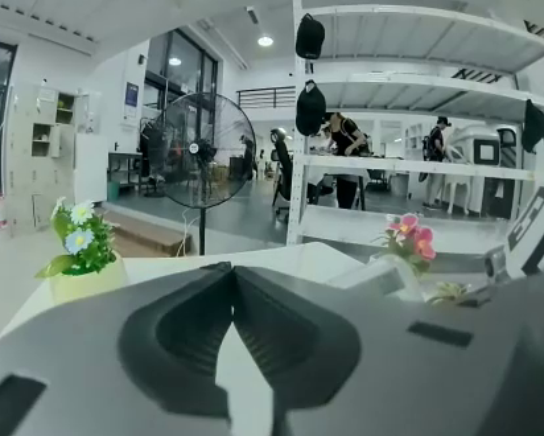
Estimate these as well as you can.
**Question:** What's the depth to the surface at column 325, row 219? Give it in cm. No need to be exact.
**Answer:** 123

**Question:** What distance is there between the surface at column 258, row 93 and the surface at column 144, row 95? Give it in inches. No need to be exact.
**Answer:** 177

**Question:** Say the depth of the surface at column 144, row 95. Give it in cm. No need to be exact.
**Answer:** 326

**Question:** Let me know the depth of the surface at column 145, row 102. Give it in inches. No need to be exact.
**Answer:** 132

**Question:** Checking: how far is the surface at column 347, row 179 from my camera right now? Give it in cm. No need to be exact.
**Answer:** 246

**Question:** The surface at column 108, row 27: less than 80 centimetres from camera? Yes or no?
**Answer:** No.

